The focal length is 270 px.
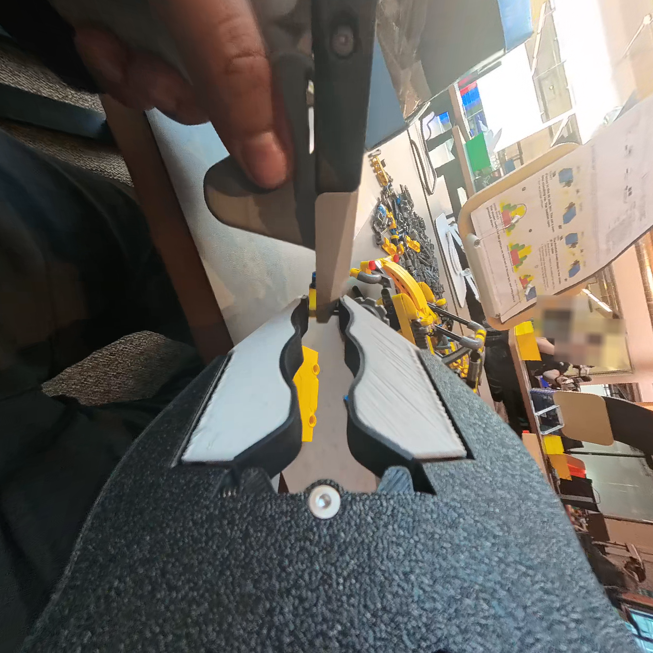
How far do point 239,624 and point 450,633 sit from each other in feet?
0.096

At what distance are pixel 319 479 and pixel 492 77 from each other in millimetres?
5817

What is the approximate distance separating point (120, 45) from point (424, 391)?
14.8cm

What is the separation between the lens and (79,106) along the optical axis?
2.205 ft

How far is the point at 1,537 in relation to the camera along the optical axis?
0.129 meters

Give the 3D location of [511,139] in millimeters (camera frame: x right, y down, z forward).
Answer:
(2794, -2820, 4141)

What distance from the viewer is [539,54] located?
4187 mm

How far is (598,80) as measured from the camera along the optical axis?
13.613 ft

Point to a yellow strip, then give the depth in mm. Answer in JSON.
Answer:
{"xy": [307, 396], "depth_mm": 169}

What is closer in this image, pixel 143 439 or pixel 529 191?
pixel 143 439

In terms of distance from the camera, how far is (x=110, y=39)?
8.8cm

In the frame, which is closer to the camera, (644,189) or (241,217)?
(241,217)

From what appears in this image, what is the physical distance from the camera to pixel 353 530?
4.8cm

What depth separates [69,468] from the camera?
0.533 ft

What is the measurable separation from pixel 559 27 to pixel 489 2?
671.6 centimetres

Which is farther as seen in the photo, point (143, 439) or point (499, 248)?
point (499, 248)

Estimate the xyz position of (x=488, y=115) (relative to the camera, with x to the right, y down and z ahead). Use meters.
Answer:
(2.377, -3.097, 4.027)

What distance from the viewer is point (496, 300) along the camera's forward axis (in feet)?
1.979
